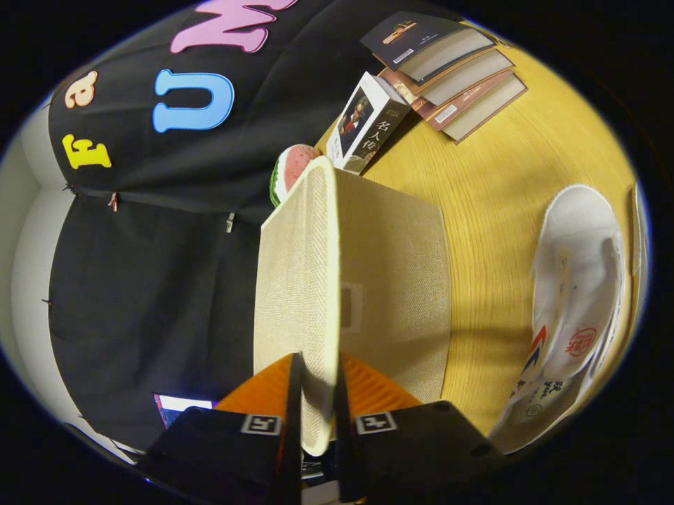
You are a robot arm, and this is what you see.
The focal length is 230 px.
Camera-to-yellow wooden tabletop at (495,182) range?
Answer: ~7.6 inches
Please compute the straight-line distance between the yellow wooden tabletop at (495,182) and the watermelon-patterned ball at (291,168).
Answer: ~18.3 inches
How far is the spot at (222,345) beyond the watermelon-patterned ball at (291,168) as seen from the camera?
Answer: ~14.1 inches
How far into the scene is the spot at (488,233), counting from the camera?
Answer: ~7.9 inches
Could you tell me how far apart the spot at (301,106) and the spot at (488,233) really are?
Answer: ~26.5 inches
